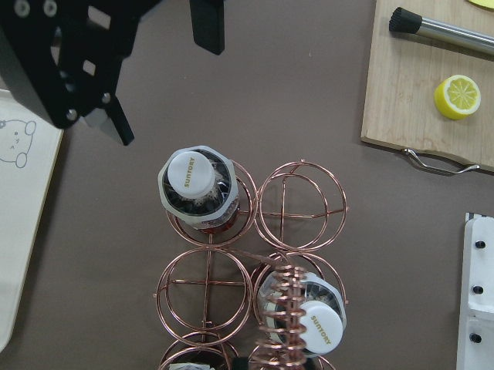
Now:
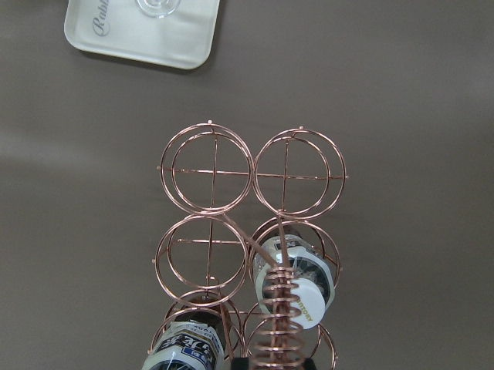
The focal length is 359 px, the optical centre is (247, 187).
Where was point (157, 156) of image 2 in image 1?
out of view
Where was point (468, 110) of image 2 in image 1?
[354, 337]
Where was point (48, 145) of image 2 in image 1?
out of view
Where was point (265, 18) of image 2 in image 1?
[101, 238]
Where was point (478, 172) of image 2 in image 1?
out of view
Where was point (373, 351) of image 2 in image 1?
out of view
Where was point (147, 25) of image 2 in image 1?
out of view
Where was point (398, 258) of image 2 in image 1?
out of view
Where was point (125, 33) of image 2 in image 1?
out of view
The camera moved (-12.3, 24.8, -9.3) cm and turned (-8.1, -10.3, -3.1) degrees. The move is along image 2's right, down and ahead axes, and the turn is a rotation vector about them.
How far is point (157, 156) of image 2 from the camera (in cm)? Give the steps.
Same point in image 1: out of view, so can't triangulate
Depth: about 54.3 cm
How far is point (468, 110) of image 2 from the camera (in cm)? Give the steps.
Same point in image 1: (354, 337)
Lens distortion: small
Corrected for the turn = (354, 337) rotated by (8.1, 10.3, 3.1) degrees = (414, 296)
Shift in y = 296 - 110 = 186 px
Pixels from centre = 296 - 187 = 109 px
Depth = (focal length * move down - pixels from centre * move ahead) / shift = (359 * 24.8 - 109 * (-9.3)) / 186 = (8903.2 - (-1013.7)) / 186 = 9916.9 / 186 = 53.3 cm
